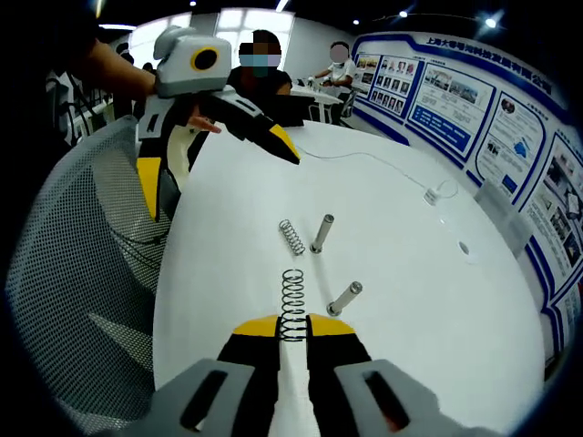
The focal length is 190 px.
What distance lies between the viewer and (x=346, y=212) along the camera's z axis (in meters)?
0.325

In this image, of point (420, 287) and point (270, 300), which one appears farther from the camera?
point (420, 287)

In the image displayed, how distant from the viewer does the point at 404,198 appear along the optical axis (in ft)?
1.380

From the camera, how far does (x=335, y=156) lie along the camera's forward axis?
1.629 ft

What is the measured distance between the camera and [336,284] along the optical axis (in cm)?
22.1

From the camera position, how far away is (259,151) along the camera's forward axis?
0.428 m

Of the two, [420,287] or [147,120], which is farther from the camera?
[420,287]

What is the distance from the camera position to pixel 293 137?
53.7 cm

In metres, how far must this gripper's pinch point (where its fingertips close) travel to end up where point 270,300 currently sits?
0.075

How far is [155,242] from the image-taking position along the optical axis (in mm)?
237

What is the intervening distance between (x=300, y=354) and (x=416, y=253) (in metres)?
0.260

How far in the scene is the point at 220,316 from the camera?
168 millimetres

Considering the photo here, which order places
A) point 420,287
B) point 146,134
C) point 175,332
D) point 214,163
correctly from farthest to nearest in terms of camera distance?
1. point 214,163
2. point 420,287
3. point 175,332
4. point 146,134

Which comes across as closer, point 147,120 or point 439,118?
point 147,120

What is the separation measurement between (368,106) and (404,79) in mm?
1063

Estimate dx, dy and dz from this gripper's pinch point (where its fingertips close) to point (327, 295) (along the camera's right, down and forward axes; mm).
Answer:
(34, 19, 84)

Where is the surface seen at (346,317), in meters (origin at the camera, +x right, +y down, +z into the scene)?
(0.058, 0.103, 0.193)

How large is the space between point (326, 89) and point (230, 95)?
8.928 feet

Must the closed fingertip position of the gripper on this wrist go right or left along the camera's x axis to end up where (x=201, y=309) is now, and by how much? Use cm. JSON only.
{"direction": "left", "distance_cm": 9.9}

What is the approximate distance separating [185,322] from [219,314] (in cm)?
3.9

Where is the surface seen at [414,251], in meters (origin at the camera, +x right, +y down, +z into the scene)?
(0.211, 0.047, 0.291)

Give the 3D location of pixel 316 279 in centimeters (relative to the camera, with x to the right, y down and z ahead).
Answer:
(2.6, 6.5, 22.2)

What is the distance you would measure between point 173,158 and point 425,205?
226.7 centimetres

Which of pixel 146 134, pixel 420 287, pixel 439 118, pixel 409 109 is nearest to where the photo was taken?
pixel 146 134

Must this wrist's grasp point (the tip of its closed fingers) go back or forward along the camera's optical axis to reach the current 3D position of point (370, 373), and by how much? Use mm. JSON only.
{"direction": "back", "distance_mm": 79}

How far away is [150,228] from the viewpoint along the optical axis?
23.4cm

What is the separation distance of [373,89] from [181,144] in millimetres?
3392
